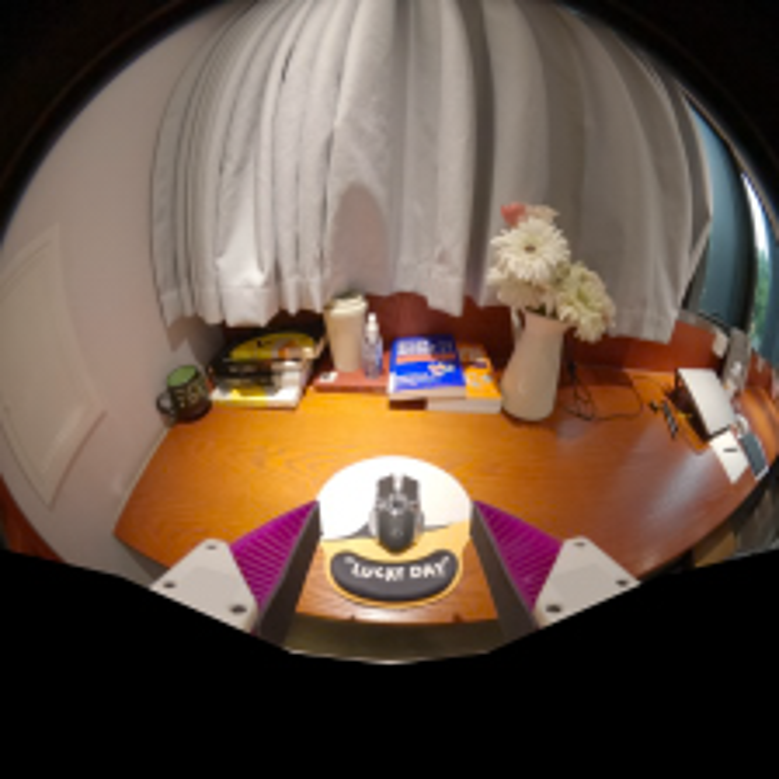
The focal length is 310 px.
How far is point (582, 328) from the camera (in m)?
0.376
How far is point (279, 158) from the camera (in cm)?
35.6
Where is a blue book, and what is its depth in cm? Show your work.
Position in the image: (419, 366)
Endpoints: (391, 366), (460, 366)
Size in the image = 460 - 391 = 69 px
Real size ≈ 14.4 cm
Distance = focal length × real size / size in the image = 310 × 14.4 / 69 = 64.7 cm
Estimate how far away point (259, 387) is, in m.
0.612
